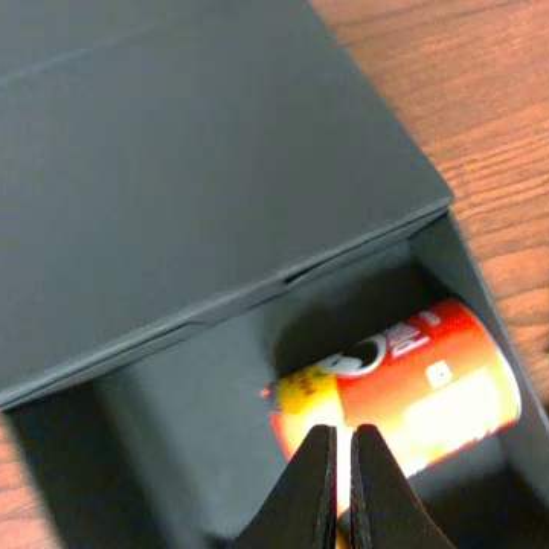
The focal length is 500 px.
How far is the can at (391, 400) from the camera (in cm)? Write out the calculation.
True span ~ 6.0 cm
Edges: (361, 340), (425, 465)
Span in pixels = sqrt((425 - 361)**2 + (465 - 340)**2) = 140 px
Depth = focal length * true span / span in pixels = 500 * 6.0 / 140 = 21.4 cm
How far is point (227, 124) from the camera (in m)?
0.23
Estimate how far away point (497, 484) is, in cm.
27.7
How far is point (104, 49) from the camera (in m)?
0.26
